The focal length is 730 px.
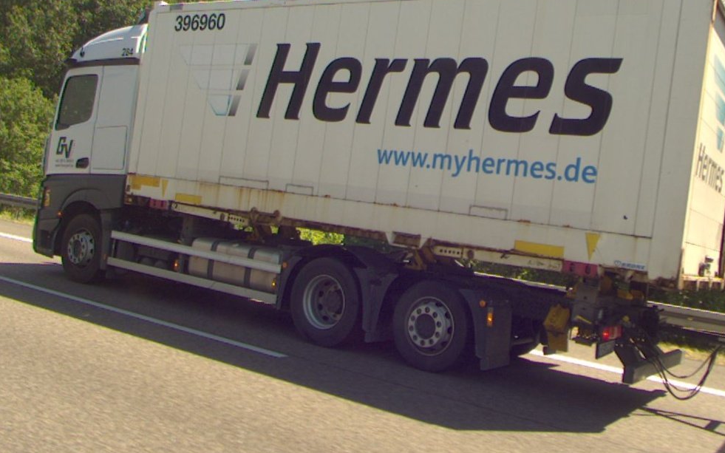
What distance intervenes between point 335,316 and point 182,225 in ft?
12.2

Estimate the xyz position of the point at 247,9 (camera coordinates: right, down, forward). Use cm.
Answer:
(-142, -262, 923)

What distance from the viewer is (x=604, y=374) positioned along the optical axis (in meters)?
8.75

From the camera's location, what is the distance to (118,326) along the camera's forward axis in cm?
803

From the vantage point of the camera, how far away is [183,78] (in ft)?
32.6

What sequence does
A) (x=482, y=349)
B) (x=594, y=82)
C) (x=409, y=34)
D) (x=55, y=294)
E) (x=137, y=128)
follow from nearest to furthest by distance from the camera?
1. (x=594, y=82)
2. (x=482, y=349)
3. (x=409, y=34)
4. (x=55, y=294)
5. (x=137, y=128)

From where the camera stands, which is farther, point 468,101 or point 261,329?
point 261,329

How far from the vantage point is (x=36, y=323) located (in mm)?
7738

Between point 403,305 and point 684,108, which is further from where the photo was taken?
point 403,305

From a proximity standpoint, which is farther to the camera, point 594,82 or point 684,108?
point 594,82

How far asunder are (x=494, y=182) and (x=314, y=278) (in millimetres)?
2444

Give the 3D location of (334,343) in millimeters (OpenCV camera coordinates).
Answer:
(-310, 1308, 8488)

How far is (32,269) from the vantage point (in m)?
11.9

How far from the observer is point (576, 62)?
6.69 metres

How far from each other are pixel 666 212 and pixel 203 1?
6570mm

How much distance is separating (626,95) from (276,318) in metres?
5.52

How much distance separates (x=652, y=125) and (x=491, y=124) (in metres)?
1.59

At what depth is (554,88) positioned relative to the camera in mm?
6794

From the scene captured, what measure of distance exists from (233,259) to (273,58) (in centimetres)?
242

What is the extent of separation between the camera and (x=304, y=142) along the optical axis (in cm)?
858

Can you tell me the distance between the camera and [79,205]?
1099cm

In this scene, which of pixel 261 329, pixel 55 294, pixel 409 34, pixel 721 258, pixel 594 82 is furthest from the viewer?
pixel 55 294

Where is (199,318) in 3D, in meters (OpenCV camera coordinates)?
(-2.00, 1.10, 9.24)
